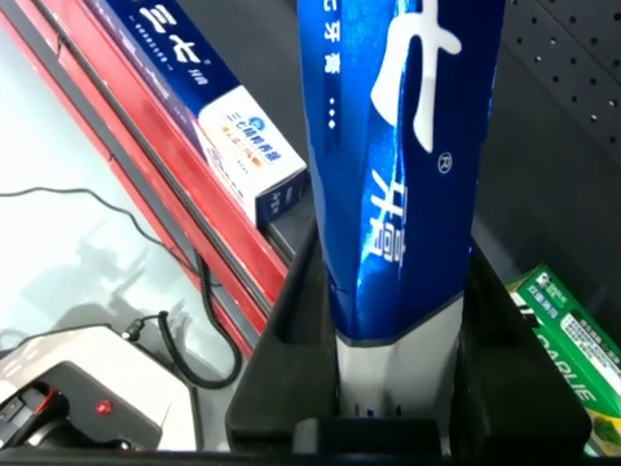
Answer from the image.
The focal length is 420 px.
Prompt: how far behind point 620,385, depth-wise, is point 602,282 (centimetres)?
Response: 7.5 centimetres

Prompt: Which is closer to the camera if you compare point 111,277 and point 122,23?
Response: Point 122,23

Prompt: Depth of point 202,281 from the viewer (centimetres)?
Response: 106.3 centimetres

